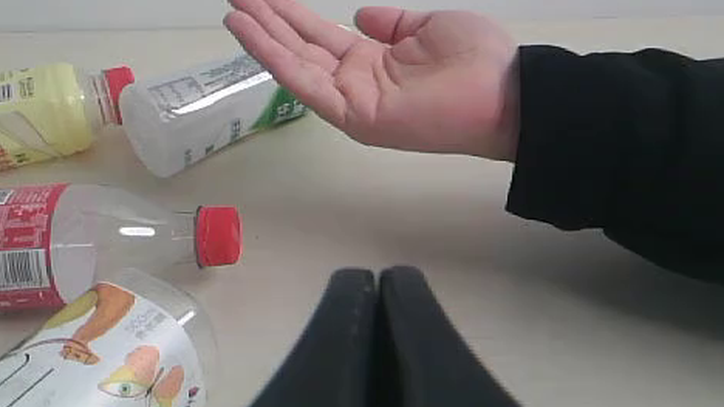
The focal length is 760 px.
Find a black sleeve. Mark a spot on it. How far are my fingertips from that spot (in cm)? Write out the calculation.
Where the fingertips would meet: pixel (377, 327), depth ≈ 12.0 cm
Black sleeve: pixel (602, 140), depth ≈ 31.6 cm
Ahead = object depth - fingertip depth = 31.6 - 12.0 = 19.6 cm
Right of the fingertips ≈ 9.6 cm
Down from the fingertips ≈ -2.3 cm
Distance = √(ahead² + right² + down²) = √(19.6² + 9.6² + (-2.3)²) = 21.9 cm
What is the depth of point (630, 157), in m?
0.311
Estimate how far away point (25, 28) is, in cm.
74.6
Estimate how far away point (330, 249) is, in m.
0.435
